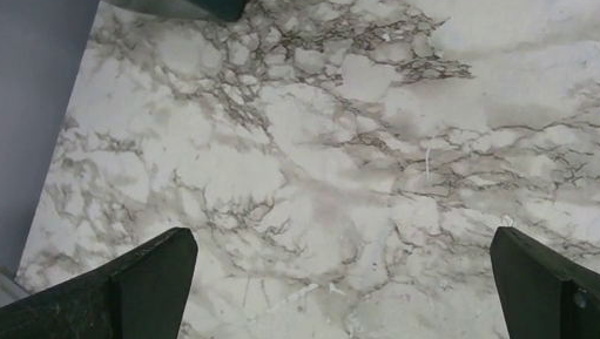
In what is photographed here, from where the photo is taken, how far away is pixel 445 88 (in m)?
0.401

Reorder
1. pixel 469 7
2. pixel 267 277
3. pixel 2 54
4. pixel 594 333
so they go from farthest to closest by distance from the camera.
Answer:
1. pixel 2 54
2. pixel 267 277
3. pixel 469 7
4. pixel 594 333

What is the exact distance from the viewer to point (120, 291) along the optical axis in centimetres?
10.9

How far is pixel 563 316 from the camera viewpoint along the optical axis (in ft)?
0.303

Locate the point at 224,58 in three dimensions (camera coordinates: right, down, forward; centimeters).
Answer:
(-7.8, -11.9, 56.1)

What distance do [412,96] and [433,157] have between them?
0.056m

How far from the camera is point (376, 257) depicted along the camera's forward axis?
41.5 cm

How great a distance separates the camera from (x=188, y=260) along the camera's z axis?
149mm

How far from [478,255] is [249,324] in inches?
9.01

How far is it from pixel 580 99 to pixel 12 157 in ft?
2.330

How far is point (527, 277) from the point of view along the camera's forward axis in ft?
0.367

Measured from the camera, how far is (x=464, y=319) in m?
0.363

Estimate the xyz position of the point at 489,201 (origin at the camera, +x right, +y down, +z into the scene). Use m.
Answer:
(0.141, 0.024, 0.366)

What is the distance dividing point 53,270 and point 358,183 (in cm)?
45.7

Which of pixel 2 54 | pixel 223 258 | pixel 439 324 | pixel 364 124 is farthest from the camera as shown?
pixel 2 54

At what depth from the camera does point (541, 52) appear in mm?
359

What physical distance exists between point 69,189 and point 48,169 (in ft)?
0.202

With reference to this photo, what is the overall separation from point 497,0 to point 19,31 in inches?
23.81

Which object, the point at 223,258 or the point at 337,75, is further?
the point at 223,258

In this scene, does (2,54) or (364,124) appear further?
(2,54)

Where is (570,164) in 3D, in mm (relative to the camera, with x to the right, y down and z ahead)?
(189, -3, 335)

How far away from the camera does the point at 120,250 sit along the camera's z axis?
61.3 centimetres

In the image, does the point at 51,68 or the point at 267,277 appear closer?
the point at 267,277
